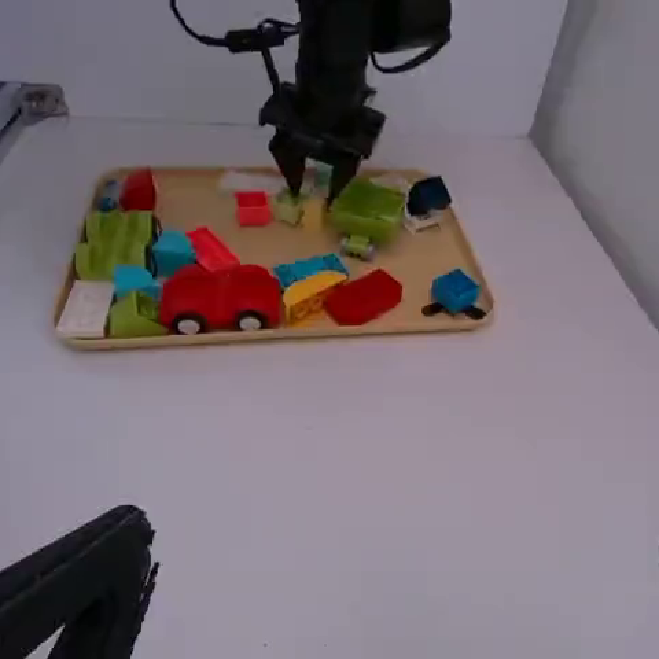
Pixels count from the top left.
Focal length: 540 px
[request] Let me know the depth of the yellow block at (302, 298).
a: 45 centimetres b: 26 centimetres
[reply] a
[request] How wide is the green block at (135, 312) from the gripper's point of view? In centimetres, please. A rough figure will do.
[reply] 4 centimetres
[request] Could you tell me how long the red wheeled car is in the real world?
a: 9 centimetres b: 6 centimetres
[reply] a
